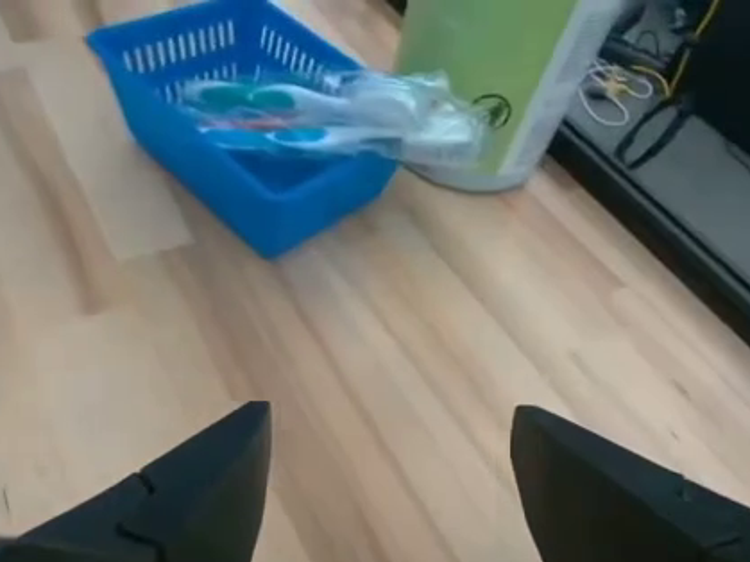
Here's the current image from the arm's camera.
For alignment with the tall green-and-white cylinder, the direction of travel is right.
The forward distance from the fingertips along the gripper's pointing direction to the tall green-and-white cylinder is twenty-two centimetres.
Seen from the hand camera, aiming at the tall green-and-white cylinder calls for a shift up.
